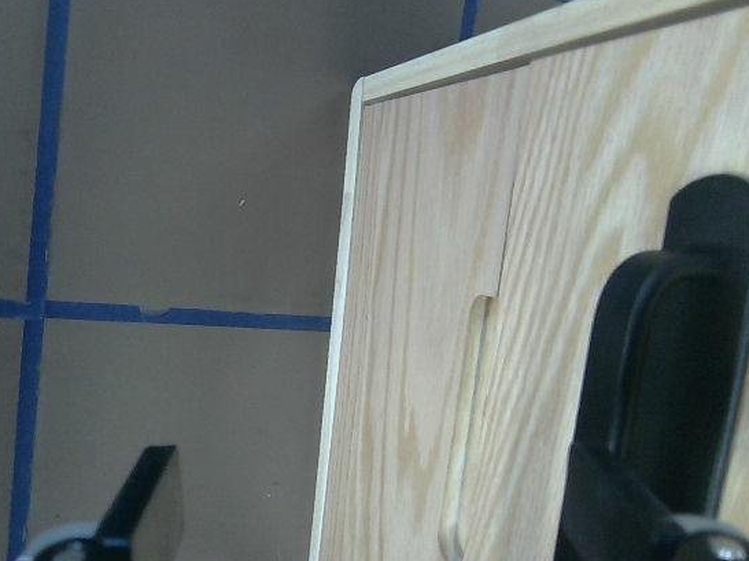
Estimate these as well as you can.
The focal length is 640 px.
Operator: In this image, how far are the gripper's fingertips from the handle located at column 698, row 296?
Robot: 9.1 centimeters
